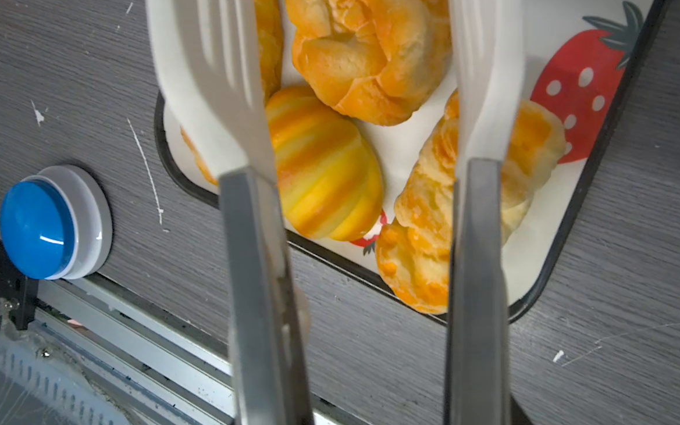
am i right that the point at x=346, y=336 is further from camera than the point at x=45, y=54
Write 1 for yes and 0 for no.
0

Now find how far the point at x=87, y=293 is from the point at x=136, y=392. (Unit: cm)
approx 8.9 centimetres

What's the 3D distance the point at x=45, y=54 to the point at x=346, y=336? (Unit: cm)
Best guess: 31.7 centimetres.

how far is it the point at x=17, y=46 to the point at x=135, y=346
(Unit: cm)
Somewhere around 25.2 centimetres.

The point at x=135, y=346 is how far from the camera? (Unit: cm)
It's about 35.2 centimetres away.

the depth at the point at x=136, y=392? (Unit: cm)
Maybe 35.5 centimetres.

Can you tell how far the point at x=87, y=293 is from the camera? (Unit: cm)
37.0 centimetres or so.

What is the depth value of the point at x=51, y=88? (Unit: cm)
Depth: 33.7 centimetres.

